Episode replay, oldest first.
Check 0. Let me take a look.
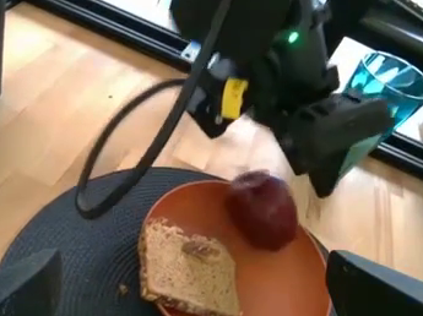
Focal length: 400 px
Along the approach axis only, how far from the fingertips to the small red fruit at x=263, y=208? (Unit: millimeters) About 262 millimetres along the axis.
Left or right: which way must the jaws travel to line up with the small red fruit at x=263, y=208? For the small red fruit at x=263, y=208, it's right.
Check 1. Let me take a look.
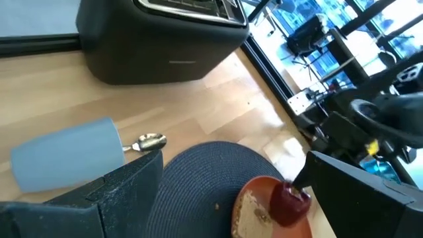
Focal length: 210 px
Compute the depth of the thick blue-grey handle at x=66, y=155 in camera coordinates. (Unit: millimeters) Looks like 232 millimetres.
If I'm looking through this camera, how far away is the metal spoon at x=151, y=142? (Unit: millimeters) Maybe 346 millimetres.
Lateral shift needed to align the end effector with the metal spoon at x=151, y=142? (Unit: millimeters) 111 millimetres left or so.
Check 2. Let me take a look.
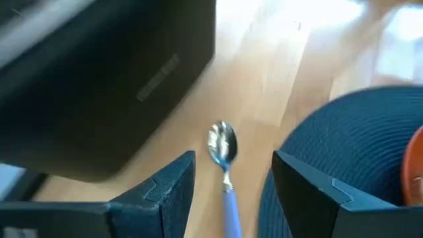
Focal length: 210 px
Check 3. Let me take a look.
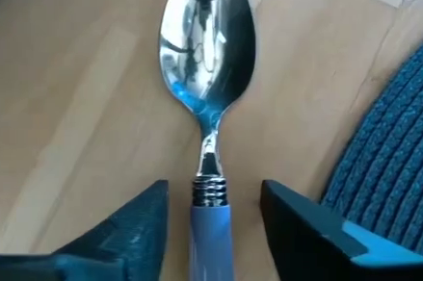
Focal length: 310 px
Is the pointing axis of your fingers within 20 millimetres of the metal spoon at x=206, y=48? no
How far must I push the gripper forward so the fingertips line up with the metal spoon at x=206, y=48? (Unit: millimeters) 16 millimetres more.
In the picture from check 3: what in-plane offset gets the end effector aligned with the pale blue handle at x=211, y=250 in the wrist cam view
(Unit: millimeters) Needs 1 millimetre left and 14 millimetres down to point at the pale blue handle at x=211, y=250.
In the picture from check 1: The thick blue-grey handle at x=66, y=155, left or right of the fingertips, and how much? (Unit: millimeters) Probably 171 millimetres left.
